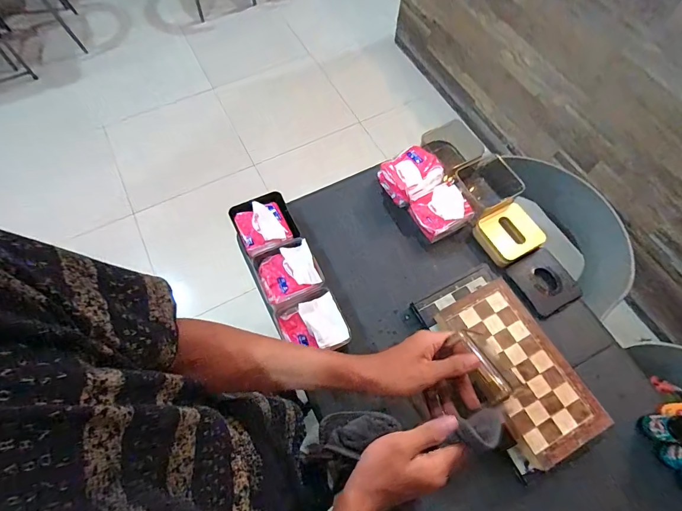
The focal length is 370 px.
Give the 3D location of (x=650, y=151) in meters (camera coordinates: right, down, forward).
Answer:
(1.073, -0.362, 1.266)

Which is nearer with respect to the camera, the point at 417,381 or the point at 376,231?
the point at 417,381

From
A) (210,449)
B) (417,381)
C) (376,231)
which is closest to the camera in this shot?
(210,449)

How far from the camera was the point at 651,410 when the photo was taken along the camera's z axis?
26.15 inches

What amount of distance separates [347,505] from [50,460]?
0.879ft

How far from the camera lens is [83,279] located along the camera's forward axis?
11.66 inches

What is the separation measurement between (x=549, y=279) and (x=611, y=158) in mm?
945

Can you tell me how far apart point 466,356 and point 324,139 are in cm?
172.0

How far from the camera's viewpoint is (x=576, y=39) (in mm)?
1439

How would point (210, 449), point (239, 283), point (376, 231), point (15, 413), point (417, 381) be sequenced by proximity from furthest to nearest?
point (239, 283) → point (376, 231) → point (417, 381) → point (210, 449) → point (15, 413)

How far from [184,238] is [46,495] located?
1727 millimetres

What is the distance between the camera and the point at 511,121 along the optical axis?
71.26 inches

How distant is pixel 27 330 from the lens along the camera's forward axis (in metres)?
0.213

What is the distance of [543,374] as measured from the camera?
2.042 ft

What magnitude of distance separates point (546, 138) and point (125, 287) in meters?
1.830

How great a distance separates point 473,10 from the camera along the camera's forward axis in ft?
5.327

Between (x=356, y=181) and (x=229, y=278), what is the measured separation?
114.5 centimetres

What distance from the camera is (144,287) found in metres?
0.362

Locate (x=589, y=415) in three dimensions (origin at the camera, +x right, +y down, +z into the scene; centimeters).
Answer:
(40.4, 26.0, 59.4)

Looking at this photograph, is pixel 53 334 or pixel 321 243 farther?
pixel 321 243

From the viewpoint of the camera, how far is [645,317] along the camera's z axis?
4.830ft

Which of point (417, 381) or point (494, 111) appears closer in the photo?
point (417, 381)

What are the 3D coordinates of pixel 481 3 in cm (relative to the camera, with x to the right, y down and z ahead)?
(61.2, -110.1, 159.9)
